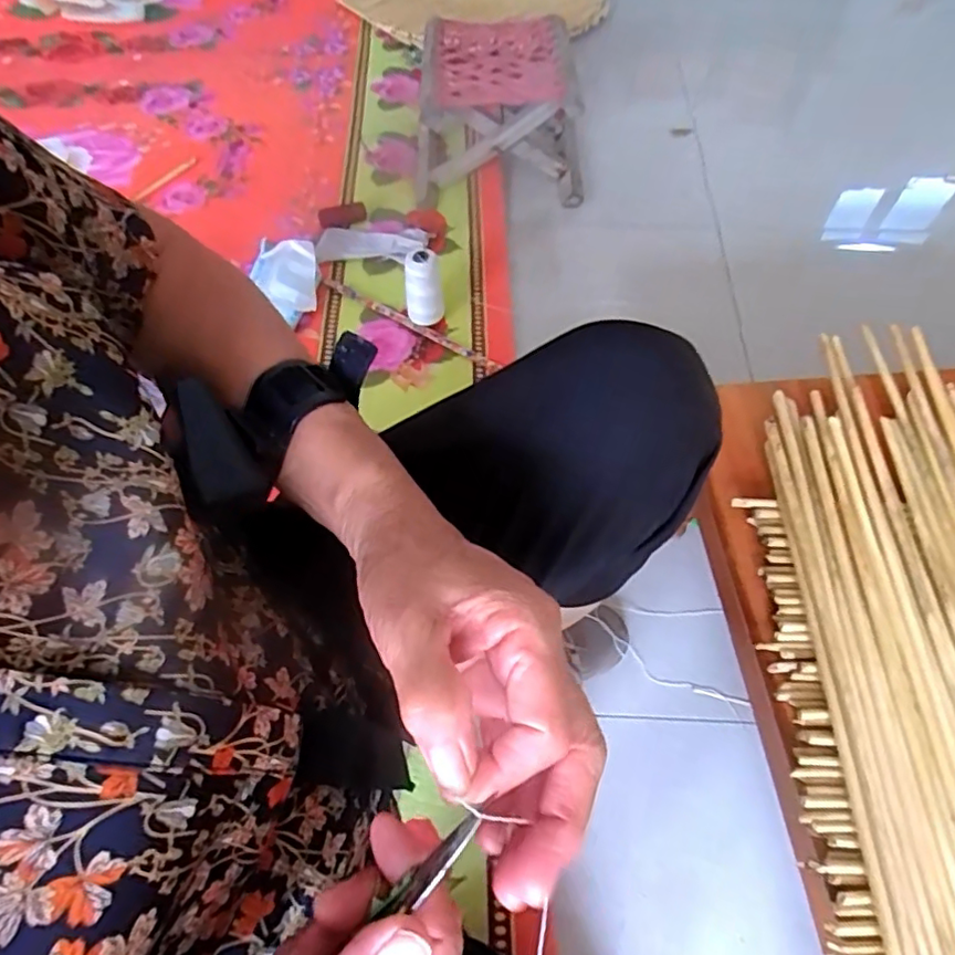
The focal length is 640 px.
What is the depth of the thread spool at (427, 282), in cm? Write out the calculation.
Edge pixels: (418, 249), (427, 326)
True span ≈ 11.0 cm
Span in pixels = √((427 − 418)² + (326 − 249)²) = 78 px
Distance from the camera = focal length × true span ÷ span in pixels = 640 × 11.0 ÷ 78 = 90.3 cm
